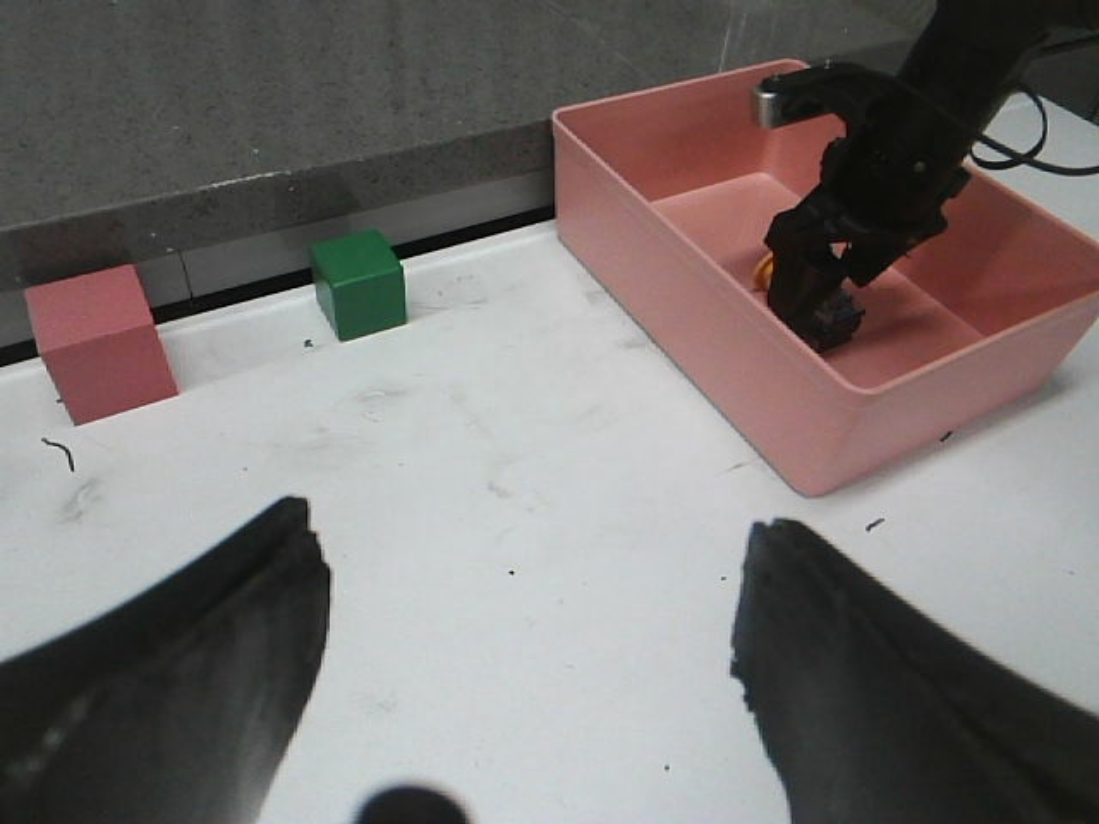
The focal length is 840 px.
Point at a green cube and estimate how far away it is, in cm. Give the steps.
Location: (356, 266)
Opposite edges: (348, 236), (371, 331)
Size in pixels = sqrt((371 - 348)^2 + (331 - 236)^2) = 98 px
Real size: about 6.4 cm
Distance from the camera = focal length * real size / size in pixels = 840 * 6.4 / 98 = 54.9 cm
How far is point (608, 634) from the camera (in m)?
0.422
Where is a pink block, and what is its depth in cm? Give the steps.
Location: (97, 339)
Opposite edges: (79, 276), (120, 411)
Size in pixels = sqrt((120 - 79)^2 + (411 - 276)^2) = 141 px
Real size: about 8.2 cm
Distance from the camera = focal length * real size / size in pixels = 840 * 8.2 / 141 = 48.9 cm
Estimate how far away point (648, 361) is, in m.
0.567
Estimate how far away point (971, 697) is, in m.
0.070
